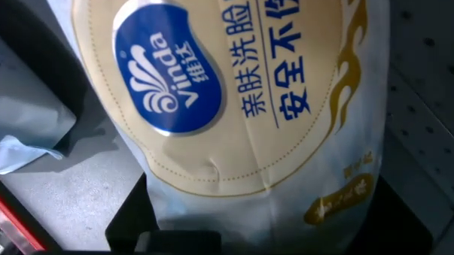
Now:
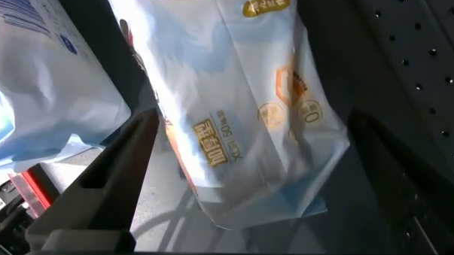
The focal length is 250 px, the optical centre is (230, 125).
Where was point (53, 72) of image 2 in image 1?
out of view
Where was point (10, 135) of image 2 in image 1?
out of view
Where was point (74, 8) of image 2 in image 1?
[12, 34]
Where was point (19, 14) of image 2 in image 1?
out of view
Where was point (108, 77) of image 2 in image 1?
[47, 88]
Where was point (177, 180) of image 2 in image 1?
[127, 173]
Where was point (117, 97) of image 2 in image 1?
[57, 104]
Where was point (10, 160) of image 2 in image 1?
out of view
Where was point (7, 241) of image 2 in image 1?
out of view
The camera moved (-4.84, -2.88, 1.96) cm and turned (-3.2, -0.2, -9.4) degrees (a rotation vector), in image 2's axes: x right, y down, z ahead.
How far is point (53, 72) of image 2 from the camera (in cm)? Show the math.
In image 1: out of view, so can't triangulate
Estimated depth ≈ 10.3 cm
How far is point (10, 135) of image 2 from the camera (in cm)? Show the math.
In image 1: out of view, so can't triangulate
Estimated depth ≈ 8.6 cm
